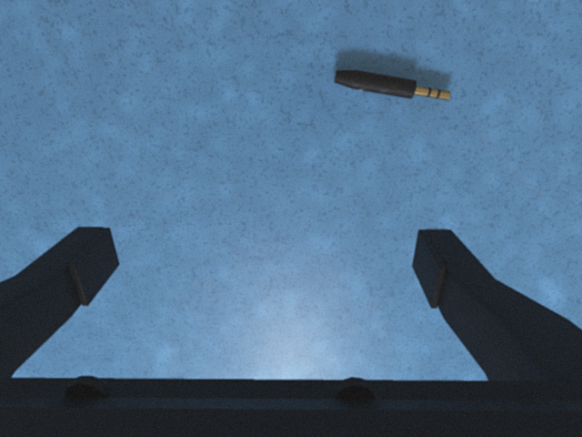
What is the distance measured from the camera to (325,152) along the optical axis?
0.496 ft

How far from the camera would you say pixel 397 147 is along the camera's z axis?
14.9 centimetres

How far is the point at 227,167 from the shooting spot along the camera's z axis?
156mm

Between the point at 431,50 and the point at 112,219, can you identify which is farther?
the point at 112,219

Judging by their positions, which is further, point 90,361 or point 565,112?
point 90,361

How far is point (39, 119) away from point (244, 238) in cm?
9.4

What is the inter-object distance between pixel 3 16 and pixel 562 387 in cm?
18.8

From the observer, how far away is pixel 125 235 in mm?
172

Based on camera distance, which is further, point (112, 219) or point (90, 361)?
point (90, 361)

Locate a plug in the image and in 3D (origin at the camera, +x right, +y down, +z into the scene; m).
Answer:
(386,85), at (0.035, -0.048, 0.132)

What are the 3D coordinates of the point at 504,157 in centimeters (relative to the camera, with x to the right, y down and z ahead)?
(8.8, -2.5, 14.9)

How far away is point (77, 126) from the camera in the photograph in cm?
15.0

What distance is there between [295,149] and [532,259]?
123 millimetres

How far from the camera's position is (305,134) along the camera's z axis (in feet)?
0.49

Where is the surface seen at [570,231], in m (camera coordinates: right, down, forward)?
(0.127, 0.006, 0.164)

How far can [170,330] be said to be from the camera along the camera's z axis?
198 millimetres

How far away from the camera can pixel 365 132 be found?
14.7cm

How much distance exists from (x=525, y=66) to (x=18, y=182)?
20.9cm
